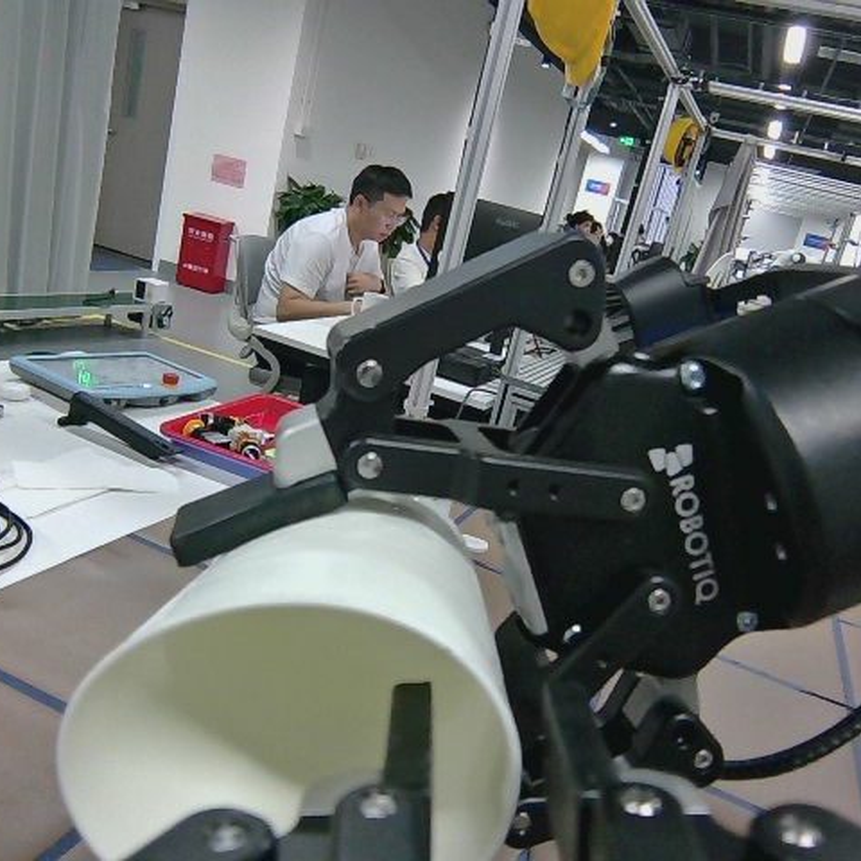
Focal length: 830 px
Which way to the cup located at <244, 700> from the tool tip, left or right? Left
